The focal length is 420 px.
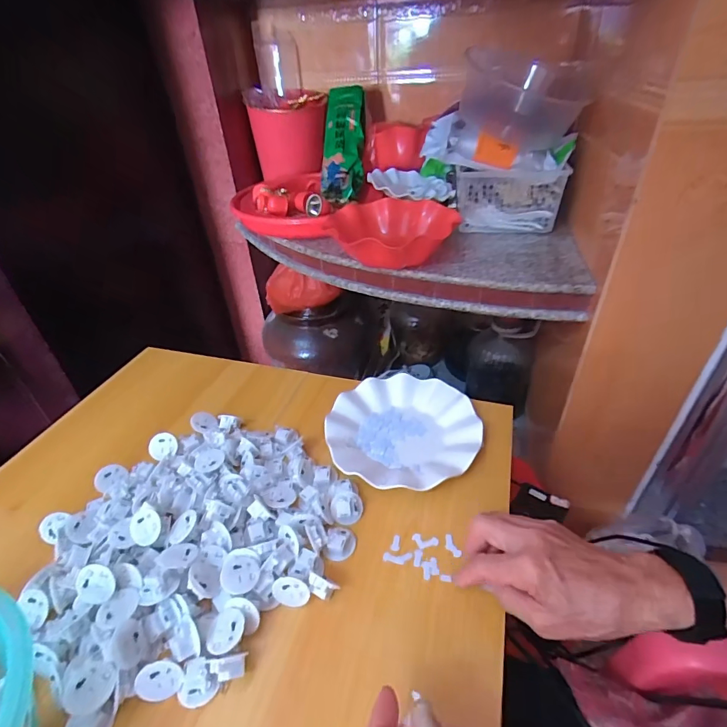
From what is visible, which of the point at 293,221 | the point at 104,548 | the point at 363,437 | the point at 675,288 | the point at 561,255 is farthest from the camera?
the point at 293,221

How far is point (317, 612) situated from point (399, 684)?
8.3cm

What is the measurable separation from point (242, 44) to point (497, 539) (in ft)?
4.325

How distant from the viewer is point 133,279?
4.685ft

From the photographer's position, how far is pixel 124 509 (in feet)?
1.442

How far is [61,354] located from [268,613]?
2.064 ft

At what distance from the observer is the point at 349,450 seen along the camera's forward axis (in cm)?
49.1

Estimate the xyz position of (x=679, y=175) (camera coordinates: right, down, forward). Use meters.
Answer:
(0.362, -0.215, 0.485)

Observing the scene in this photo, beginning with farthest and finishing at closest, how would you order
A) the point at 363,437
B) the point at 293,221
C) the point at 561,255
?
the point at 293,221, the point at 561,255, the point at 363,437

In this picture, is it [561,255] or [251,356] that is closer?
[561,255]

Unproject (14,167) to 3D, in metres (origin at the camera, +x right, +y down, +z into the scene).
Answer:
(-0.932, -0.524, 1.130)

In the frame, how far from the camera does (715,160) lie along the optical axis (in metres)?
0.472

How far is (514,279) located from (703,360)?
315 millimetres

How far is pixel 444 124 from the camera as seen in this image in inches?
33.39

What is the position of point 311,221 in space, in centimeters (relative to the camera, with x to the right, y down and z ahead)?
(-10.0, -27.3, 81.3)

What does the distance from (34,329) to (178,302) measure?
0.818 m

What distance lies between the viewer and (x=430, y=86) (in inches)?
41.35

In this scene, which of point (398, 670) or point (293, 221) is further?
point (293, 221)

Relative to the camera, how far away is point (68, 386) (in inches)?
29.80

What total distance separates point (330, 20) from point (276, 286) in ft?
2.198

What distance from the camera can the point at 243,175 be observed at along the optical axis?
1056 millimetres

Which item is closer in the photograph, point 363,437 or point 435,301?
point 363,437

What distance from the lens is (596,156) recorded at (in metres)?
0.830
